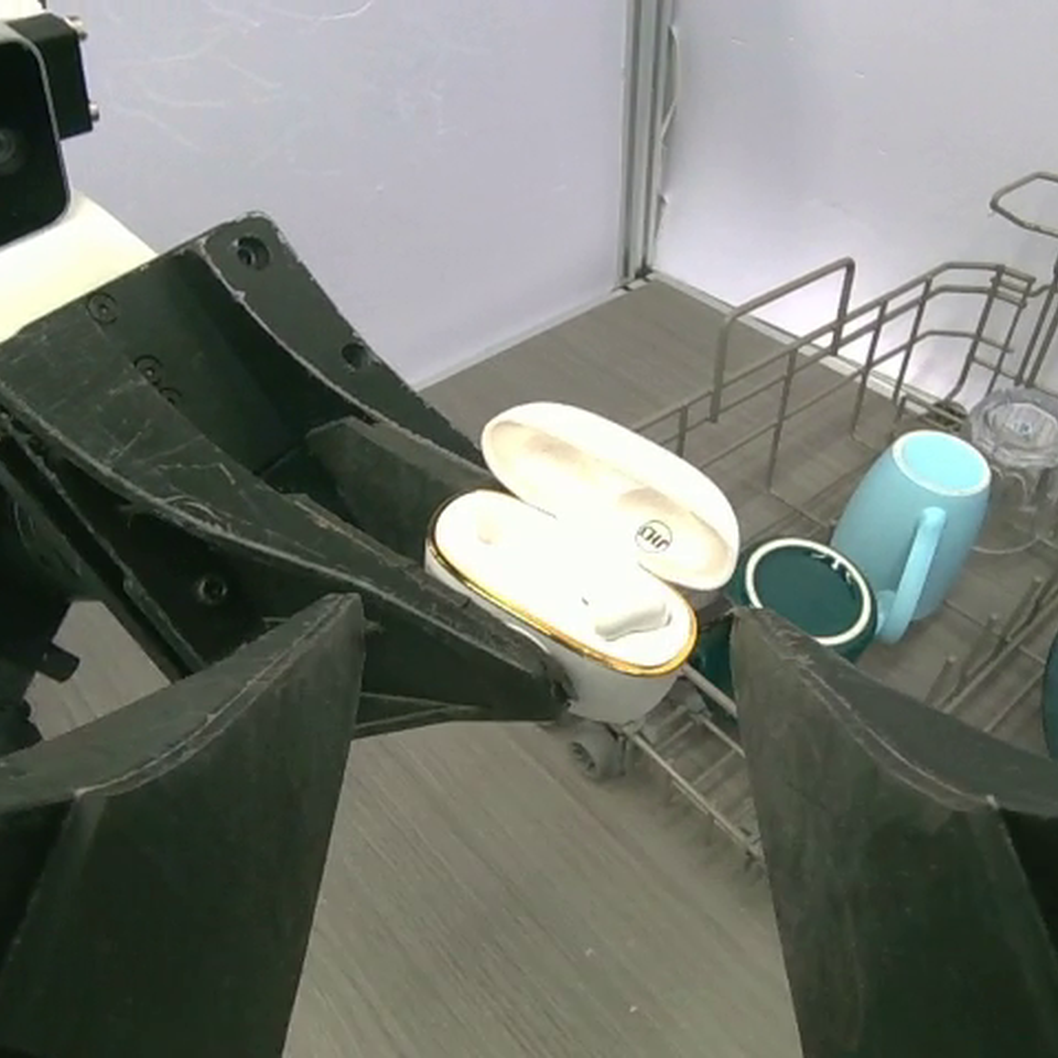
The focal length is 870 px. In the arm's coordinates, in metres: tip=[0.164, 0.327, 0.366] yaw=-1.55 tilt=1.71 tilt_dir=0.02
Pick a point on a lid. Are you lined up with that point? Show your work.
Lid: at (567, 461)
Spot straight below the gripper: (542, 632)
Error right in the image ≈ 0.005 m
Error up in the image ≈ 0.027 m
Image right, in the arm's axes = (cos(yaw), sin(yaw)) = (cos(-1.55), sin(-1.55)) = (0.021, -1.000)
Image up, in the arm's axes = (-sin(yaw), cos(yaw)) = (1.000, 0.021)
Move = error right × image right + error up × image up = 0.005 × (0.021, -1.000) + 0.027 × (1.000, 0.021) = (0.027, -0.004) m
Target = tip + move = (0.164, 0.327) + (0.027, -0.004) = (0.191, 0.323) m
Distance to move = √(0.027² + (-0.004)²) = 0.027 m
Lined up (within 0.02 m)? 0.027 ≥ 0.02, so no
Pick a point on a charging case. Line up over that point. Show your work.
Charging case: at (607, 527)
Spot straight below the gripper: (542, 632)
Error right in the image ≈ 0.011 m
Error up in the image ≈ 0.019 m
Image right, in the arm's axes = (cos(yaw), sin(yaw)) = (cos(-1.55), sin(-1.55)) = (0.021, -1.000)
Image up, in the arm's axes = (-sin(yaw), cos(yaw)) = (1.000, 0.021)
Move = error right × image right + error up × image up = 0.011 × (0.021, -1.000) + 0.019 × (1.000, 0.021) = (0.019, -0.011) m
Target = tip + move = (0.164, 0.327) + (0.019, -0.011) = (0.183, 0.316) m
Distance to move = √(0.019² + (-0.011)²) = 0.022 m
Lined up already (within 0.02 m)? 0.022 ≥ 0.02, so no
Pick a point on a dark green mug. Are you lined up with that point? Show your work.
Dark green mug: at (803, 583)
Spot straight below the gripper: (542, 632)
Error right in the image ≈ 0.125 m
Error up in the image ≈ 0.223 m
Image right, in the arm's axes = (cos(yaw), sin(yaw)) = (cos(-1.55), sin(-1.55)) = (0.021, -1.000)
Image up, in the arm's axes = (-sin(yaw), cos(yaw)) = (1.000, 0.021)
Move = error right × image right + error up × image up = 0.125 × (0.021, -1.000) + 0.223 × (1.000, 0.021) = (0.226, -0.120) m
Target = tip + move = (0.164, 0.327) + (0.226, -0.120) = (0.390, 0.207) m
Distance to move = √(0.226² + (-0.120)²) = 0.256 m
Lined up (within 0.02 m)? 0.256 ≥ 0.02, so no
